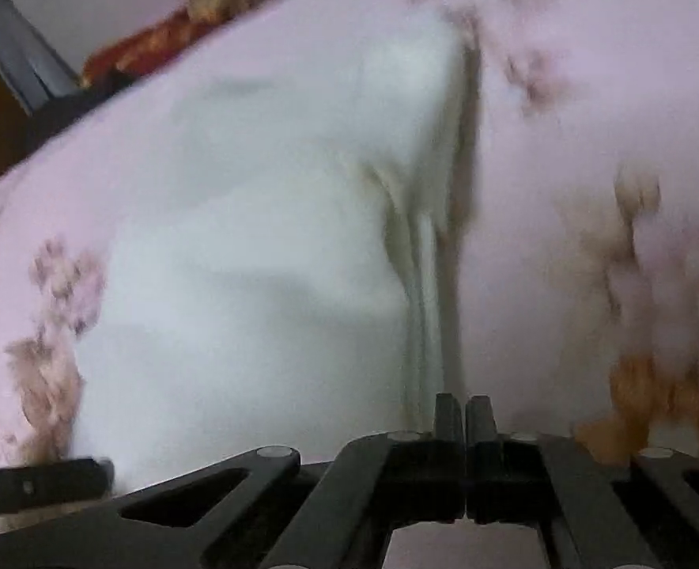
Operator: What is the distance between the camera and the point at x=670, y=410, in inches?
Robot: 6.3
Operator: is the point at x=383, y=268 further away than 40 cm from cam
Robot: Nope
